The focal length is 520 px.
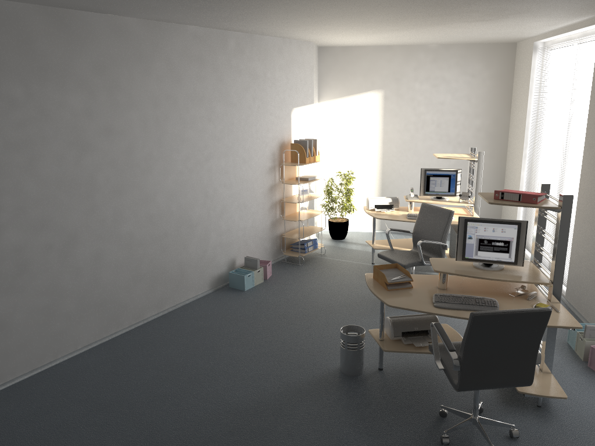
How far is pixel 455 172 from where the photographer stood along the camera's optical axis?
6727mm

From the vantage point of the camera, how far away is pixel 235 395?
4040mm

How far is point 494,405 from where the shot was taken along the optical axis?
388 centimetres

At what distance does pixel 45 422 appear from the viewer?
374cm

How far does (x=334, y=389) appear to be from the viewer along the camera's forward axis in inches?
162

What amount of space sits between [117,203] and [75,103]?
3.24 ft

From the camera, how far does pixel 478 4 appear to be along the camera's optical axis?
14.0 ft

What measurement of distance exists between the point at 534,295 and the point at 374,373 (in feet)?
4.67

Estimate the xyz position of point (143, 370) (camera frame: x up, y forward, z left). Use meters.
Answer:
(-1.27, 4.43, 1.33)

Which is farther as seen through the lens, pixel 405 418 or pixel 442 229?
pixel 442 229

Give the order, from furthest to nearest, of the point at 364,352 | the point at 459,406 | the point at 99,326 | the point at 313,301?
the point at 313,301, the point at 99,326, the point at 364,352, the point at 459,406

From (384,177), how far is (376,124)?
0.88m

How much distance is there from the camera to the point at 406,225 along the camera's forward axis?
864cm

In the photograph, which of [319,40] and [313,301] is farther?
[319,40]

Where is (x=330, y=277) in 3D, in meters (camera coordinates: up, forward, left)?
(-0.70, 6.60, -0.42)

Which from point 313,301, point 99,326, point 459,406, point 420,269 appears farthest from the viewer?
point 420,269

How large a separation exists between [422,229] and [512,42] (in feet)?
12.6

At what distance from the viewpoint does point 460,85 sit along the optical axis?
800cm

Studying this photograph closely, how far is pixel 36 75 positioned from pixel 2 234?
1.28 m

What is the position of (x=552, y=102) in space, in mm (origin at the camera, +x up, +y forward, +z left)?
(1509, 6450, -3189)

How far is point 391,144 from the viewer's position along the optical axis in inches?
328

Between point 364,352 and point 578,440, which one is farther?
point 364,352

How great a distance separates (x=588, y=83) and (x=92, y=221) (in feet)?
17.0
